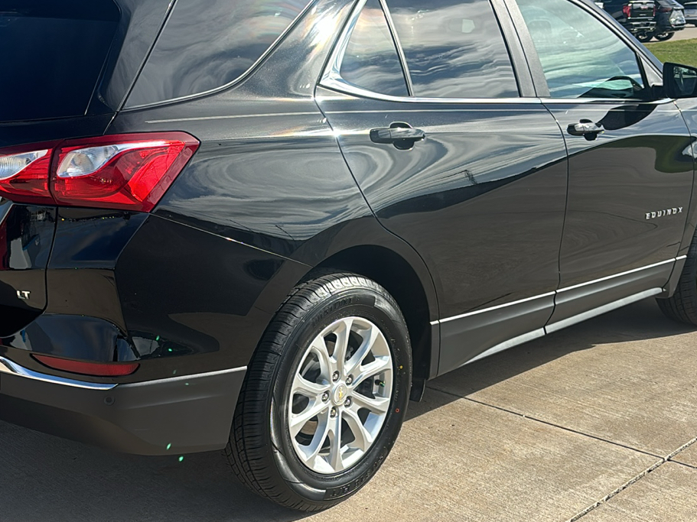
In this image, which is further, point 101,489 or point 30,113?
point 101,489

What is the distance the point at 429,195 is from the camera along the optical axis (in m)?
3.42

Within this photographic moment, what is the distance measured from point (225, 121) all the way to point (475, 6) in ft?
4.75

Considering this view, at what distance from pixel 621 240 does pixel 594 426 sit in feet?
2.91

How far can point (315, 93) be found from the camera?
3154mm

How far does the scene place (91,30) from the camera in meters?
2.82

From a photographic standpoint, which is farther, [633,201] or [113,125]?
[633,201]

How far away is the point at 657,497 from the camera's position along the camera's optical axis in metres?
3.41

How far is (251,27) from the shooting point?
3071mm

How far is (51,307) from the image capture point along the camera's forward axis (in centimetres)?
266

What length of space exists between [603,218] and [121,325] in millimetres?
2368

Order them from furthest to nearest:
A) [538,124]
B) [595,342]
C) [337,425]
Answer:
1. [595,342]
2. [538,124]
3. [337,425]

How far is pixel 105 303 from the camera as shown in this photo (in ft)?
8.60

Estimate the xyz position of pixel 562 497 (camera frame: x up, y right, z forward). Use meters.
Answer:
(-0.78, 0.70, 3.39)

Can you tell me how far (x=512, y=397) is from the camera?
4.28m

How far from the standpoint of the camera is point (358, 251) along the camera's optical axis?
3243mm

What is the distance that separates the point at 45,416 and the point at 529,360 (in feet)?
8.66

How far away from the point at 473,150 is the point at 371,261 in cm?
60

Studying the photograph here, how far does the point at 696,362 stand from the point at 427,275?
1895mm

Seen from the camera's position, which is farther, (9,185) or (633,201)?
(633,201)

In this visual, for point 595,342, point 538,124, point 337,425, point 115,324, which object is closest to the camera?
point 115,324

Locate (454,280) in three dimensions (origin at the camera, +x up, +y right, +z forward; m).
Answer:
(-0.07, 0.37, 3.62)

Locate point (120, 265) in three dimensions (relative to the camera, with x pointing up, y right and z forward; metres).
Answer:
(-0.01, -0.60, 2.61)
